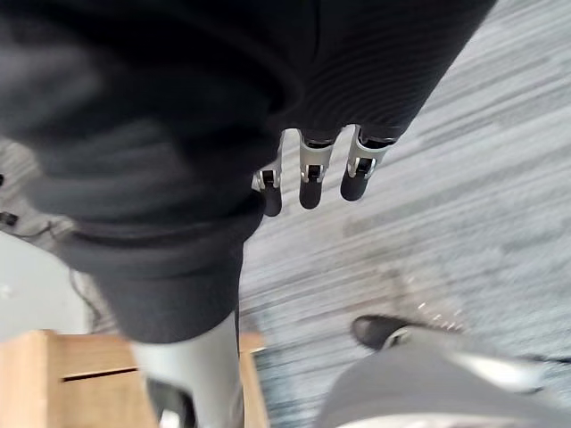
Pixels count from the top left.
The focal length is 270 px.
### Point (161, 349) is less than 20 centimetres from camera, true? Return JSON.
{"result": true}

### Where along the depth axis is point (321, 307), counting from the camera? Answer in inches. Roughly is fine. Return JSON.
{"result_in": 23}

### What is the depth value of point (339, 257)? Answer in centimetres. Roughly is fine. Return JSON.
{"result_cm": 58}

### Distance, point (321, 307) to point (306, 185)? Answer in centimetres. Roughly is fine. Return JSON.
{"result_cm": 45}

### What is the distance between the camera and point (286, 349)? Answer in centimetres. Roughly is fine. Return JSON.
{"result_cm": 59}

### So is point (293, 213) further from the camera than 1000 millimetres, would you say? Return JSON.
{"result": false}

